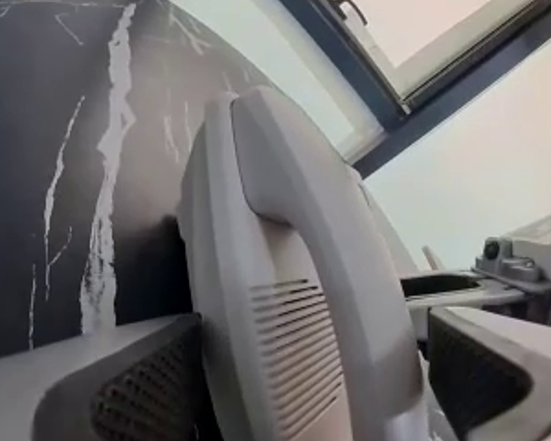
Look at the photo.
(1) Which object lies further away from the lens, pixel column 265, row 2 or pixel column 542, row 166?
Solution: pixel column 542, row 166
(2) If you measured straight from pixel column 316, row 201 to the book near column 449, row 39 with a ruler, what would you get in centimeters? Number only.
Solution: Not in view
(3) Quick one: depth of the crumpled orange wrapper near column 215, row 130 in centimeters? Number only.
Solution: No crumpled orange wrapper visible
